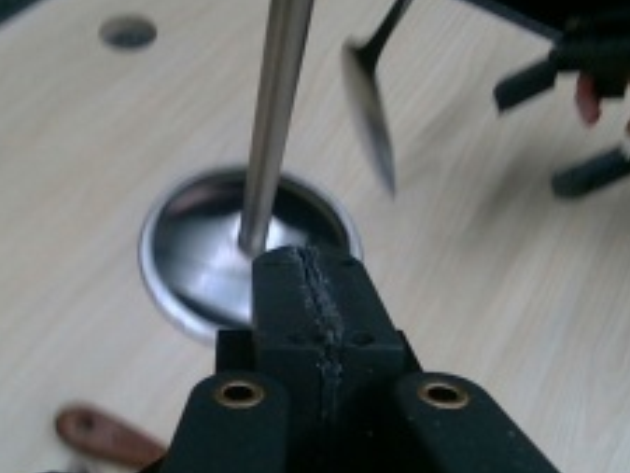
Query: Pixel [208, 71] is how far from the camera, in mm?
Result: 503
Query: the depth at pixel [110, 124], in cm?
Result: 45.1
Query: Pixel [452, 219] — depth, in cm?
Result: 45.8
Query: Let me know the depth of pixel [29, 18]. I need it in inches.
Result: 19.8
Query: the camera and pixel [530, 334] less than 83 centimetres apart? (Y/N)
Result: Y
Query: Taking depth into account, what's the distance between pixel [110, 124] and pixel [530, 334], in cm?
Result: 33.3
